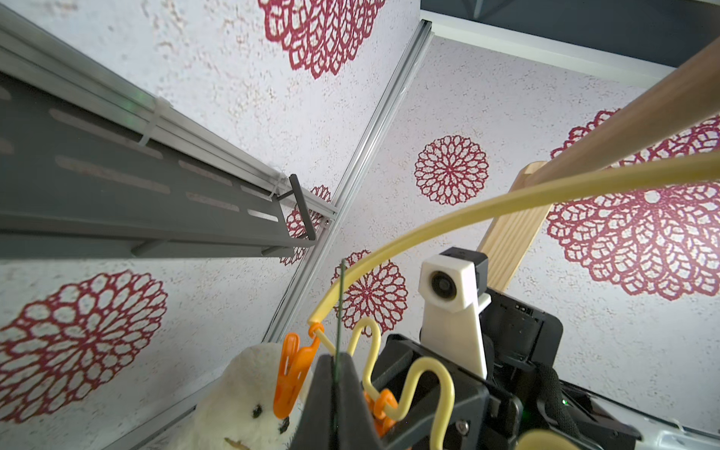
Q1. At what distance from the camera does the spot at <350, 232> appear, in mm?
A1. 698 mm

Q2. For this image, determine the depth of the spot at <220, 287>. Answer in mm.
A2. 428 mm

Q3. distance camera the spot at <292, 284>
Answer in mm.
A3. 674 mm

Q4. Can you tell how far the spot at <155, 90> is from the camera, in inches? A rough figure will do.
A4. 9 in

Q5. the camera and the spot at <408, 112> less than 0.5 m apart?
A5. no

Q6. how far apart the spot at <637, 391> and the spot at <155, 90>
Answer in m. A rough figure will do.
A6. 0.90 m

